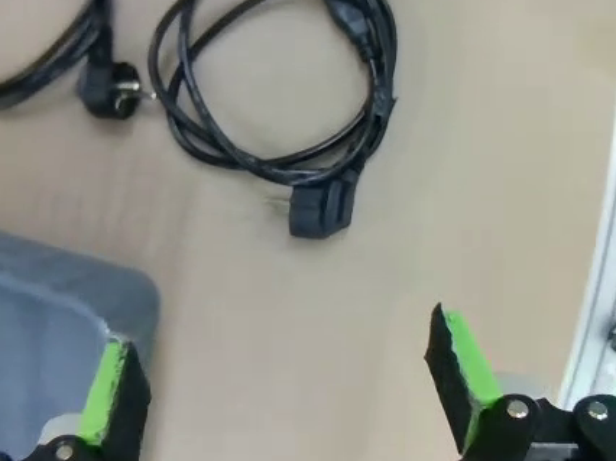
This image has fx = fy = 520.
(1) What is the depth value of the surface at x=256, y=351?
Solution: approximately 0.350 m
(2) From the surface at x=168, y=149, how far is the surface at x=159, y=347?
Solution: approximately 0.136 m
(3) Camera distance of the surface at x=287, y=29?
Solution: approximately 0.331 m
(4) Can you tell how far the surface at x=159, y=347 is from the camera?
Solution: approximately 0.349 m
(5) Under 0.42 m from the camera, the surface at x=168, y=149? (Y/N)
Solution: Y
(6) How far is the surface at x=389, y=195 from me, looking through this camera?
Solution: approximately 0.342 m
